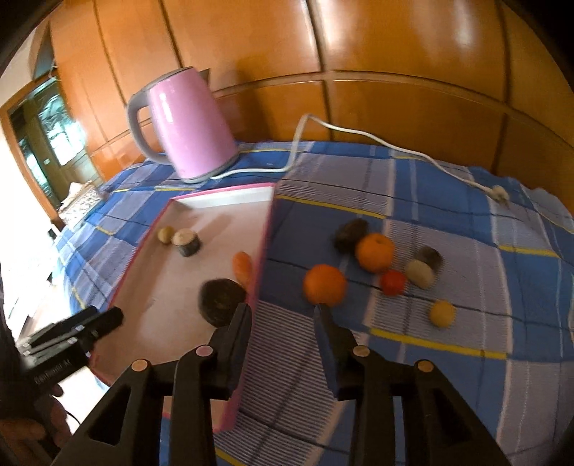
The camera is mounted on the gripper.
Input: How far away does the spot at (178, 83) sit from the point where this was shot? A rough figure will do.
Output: 28 cm
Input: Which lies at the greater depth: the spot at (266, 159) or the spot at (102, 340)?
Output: the spot at (266, 159)
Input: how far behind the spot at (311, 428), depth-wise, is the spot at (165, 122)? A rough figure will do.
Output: 20 cm
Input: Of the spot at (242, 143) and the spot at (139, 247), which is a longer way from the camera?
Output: the spot at (242, 143)
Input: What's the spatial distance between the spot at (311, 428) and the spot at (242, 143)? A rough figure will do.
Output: 56 cm
